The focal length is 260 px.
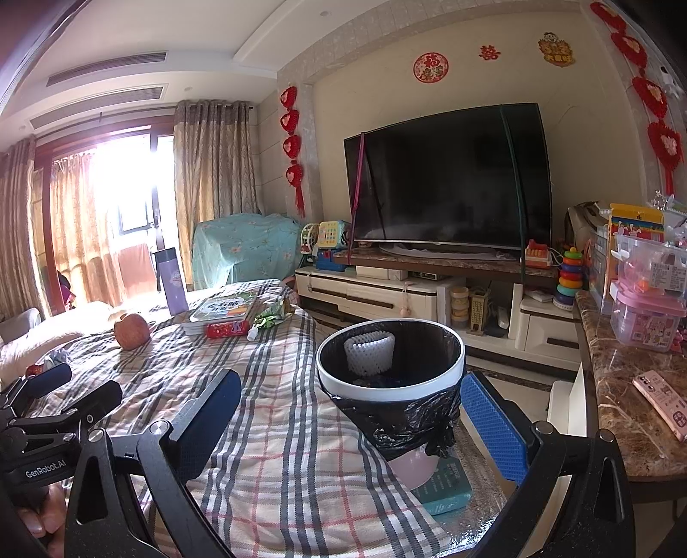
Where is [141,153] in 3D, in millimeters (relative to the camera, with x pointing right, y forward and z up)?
(-2226, 1868, 1517)

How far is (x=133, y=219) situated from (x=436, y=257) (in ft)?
12.548

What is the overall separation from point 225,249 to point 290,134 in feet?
3.752

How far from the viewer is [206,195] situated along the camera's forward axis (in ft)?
7.548

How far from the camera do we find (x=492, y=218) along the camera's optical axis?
1070 mm

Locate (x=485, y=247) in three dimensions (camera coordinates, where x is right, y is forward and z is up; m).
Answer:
(0.678, 1.177, 0.237)

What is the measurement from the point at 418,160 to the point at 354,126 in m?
0.762

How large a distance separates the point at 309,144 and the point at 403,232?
121.9cm

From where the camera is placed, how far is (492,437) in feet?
0.241

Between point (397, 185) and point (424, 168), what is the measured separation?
8.14 inches

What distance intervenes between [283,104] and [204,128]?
0.918 metres

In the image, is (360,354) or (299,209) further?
(299,209)

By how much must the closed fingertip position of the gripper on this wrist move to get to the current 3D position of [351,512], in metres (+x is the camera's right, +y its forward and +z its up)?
(0.001, 0.025, -0.132)

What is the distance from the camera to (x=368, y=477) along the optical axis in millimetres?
197

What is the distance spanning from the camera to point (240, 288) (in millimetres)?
796

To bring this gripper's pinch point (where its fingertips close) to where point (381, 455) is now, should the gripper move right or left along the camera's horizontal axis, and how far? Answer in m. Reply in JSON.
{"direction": "right", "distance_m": 0.034}

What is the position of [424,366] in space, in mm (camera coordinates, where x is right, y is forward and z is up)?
(128, 422, -121)

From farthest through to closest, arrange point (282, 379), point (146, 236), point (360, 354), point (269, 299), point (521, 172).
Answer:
1. point (146, 236)
2. point (521, 172)
3. point (269, 299)
4. point (360, 354)
5. point (282, 379)

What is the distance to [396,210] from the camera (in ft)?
4.819

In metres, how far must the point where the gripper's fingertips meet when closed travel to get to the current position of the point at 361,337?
0.290

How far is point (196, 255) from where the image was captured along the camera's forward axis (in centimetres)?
219.8

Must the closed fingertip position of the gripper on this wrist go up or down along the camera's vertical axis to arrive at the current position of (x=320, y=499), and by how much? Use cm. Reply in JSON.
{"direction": "down", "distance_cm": 12.9}

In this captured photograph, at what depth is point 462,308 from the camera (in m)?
1.180

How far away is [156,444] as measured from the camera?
0.051 metres

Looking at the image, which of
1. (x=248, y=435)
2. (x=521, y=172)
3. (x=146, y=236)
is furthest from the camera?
(x=146, y=236)

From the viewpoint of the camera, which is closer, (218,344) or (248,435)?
(248,435)

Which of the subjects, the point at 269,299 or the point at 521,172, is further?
the point at 521,172
